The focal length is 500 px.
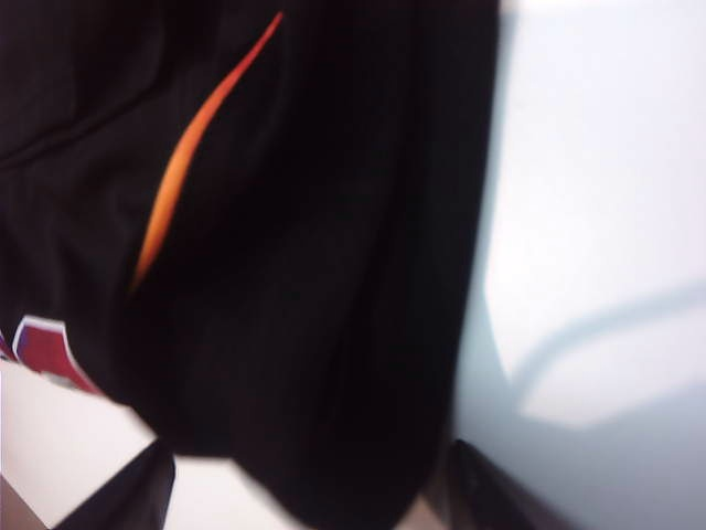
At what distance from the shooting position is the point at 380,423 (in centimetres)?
11.6

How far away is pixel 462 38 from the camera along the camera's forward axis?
0.098 metres

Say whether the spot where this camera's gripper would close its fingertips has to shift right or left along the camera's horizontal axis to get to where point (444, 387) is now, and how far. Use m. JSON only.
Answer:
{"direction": "right", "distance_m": 0.027}

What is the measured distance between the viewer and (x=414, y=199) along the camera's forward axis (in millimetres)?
107

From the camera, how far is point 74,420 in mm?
260

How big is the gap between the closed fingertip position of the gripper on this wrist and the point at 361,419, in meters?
0.023

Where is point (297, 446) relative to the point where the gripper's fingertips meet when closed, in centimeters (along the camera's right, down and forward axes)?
(-0.6, 0.7, 2.4)

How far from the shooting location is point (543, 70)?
90 millimetres

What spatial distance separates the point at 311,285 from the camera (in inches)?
4.60

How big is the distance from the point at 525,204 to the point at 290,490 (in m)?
0.087

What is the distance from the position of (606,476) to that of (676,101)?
0.211ft

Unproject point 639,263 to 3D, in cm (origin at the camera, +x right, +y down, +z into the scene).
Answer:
(4.6, 0.0, 8.3)

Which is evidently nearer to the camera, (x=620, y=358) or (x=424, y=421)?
(x=620, y=358)

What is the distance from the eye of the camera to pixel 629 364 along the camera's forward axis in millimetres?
85

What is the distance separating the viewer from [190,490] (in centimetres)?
19.0

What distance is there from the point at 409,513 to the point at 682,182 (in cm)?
9.1

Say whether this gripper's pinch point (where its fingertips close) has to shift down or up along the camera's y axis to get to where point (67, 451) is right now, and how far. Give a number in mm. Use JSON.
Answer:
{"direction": "down", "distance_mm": 64}

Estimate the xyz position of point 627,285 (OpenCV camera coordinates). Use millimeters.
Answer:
(45, 4, 84)

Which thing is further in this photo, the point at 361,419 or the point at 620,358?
the point at 361,419

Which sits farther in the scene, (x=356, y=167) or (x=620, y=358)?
(x=356, y=167)

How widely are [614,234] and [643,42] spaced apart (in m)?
0.031

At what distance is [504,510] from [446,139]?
6.9cm

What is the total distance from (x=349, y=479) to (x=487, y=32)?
10.1 cm

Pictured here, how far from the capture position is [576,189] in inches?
3.45

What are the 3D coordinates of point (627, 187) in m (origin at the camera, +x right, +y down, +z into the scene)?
(0.044, -0.012, 0.083)
